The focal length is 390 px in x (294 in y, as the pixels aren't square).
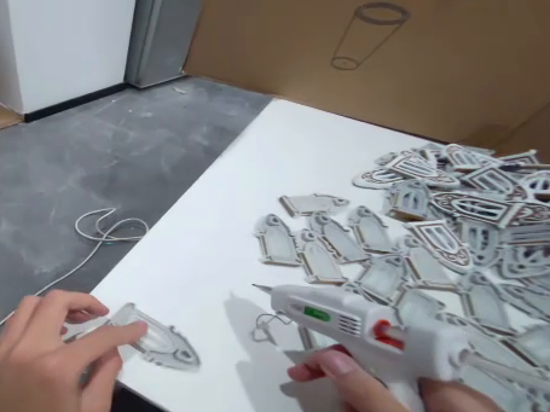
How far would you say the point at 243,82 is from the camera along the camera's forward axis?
681 millimetres

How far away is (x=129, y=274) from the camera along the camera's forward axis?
34.1cm

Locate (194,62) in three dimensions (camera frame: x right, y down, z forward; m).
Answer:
(-0.124, -0.323, 0.658)

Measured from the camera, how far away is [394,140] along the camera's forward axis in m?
0.685

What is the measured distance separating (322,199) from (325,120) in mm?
239

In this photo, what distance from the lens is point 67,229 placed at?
3.562ft

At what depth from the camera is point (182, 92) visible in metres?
2.039

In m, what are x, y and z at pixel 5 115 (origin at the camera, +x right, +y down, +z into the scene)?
(-1.072, -0.521, 1.360)

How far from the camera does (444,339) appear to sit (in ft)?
0.817

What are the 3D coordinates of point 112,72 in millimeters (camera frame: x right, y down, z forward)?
(-704, -837, 1686)

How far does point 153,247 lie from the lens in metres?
0.372

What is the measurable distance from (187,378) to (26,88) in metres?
1.558

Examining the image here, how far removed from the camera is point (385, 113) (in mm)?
701

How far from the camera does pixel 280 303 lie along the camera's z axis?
31.8cm

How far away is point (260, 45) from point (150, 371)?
598 mm
